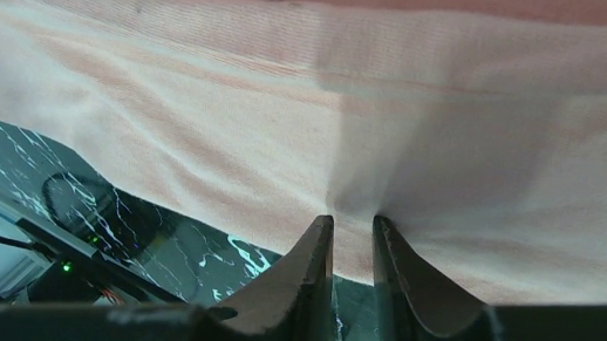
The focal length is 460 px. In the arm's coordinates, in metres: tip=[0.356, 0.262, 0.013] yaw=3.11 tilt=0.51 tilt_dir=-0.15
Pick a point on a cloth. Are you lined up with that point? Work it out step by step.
Cloth: pixel (484, 62)
Going straight down, the gripper lands at: (355, 219)
Gap right in the image: about 0.030 m
Gap up in the image: about 0.070 m
Image right, in the arm's axes = (cos(yaw), sin(yaw)) = (cos(3.11), sin(3.11)) = (-1.000, 0.032)
Image up, in the arm's axes = (-sin(yaw), cos(yaw)) = (-0.032, -1.000)
Move = gap right * image right + gap up * image up = 0.030 * (-1.000, 0.032) + 0.070 * (-0.032, -1.000) = (-0.032, -0.069) m
New position = tip + move = (0.356, 0.262) + (-0.032, -0.069) = (0.324, 0.193) m
Length of the move = sqrt((-0.032)^2 + (-0.069)^2) = 0.076 m
Lined up (within 0.02 m)? 0.076 >= 0.02, so no
